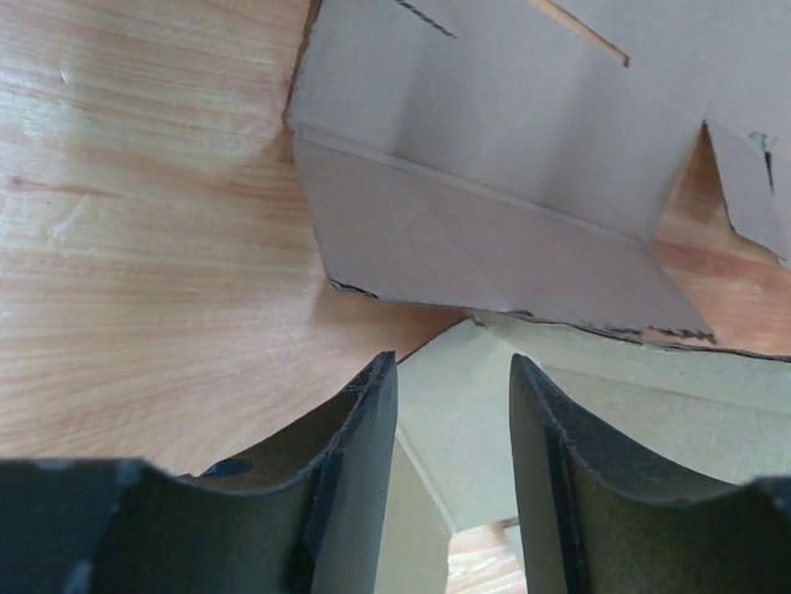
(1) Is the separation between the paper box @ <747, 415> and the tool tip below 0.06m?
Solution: no
